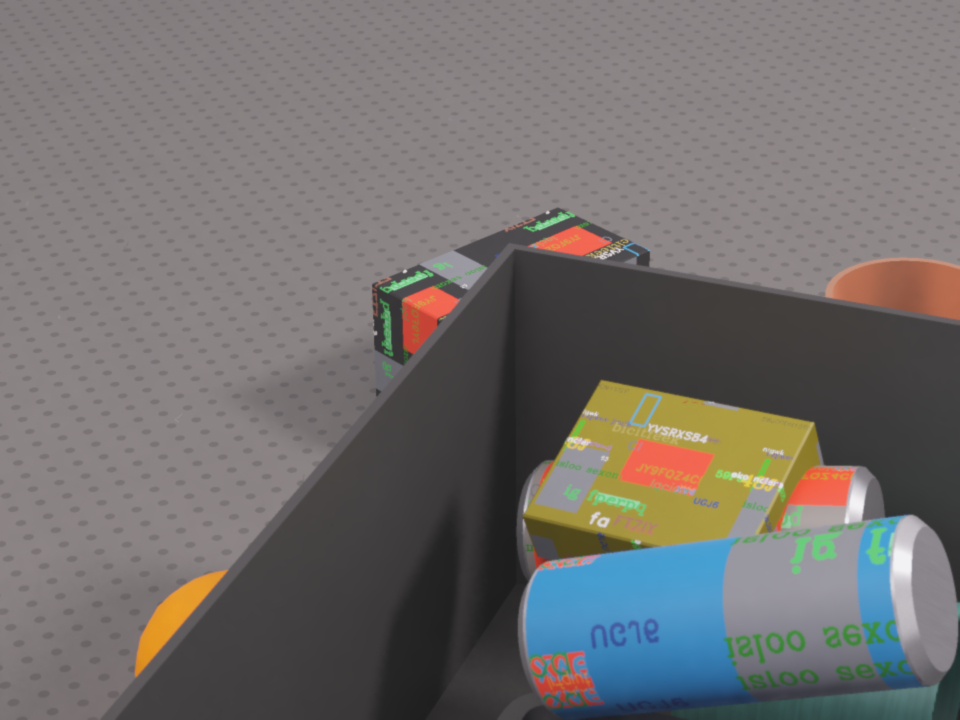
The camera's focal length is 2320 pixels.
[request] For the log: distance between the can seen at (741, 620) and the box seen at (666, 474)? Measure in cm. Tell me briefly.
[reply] My estimate is 15 centimeters.
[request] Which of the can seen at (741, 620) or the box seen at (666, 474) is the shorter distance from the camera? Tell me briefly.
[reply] The closer one is the can.
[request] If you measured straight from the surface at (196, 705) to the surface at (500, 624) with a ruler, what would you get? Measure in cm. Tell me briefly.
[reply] Approximately 29 centimeters.
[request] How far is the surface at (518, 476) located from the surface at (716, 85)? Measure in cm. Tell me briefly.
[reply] They're about 59 centimeters apart.
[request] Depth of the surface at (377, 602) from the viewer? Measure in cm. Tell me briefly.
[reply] Estimated at 88 centimeters.
